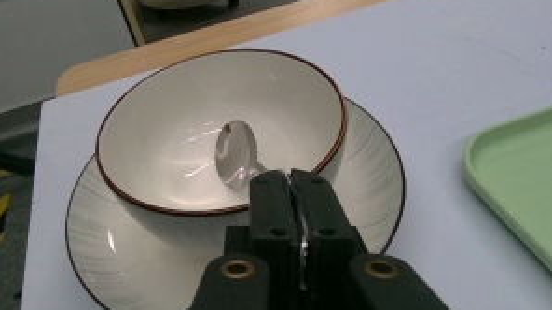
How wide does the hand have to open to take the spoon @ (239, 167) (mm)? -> 22 mm
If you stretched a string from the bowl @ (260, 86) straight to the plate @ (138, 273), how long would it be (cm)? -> 11.6 cm
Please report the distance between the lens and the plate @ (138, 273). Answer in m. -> 0.205 m
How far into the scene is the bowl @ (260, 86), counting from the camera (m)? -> 0.217 m
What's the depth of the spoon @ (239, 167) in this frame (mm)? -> 208 mm
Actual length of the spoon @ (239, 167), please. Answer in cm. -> 3.5 cm
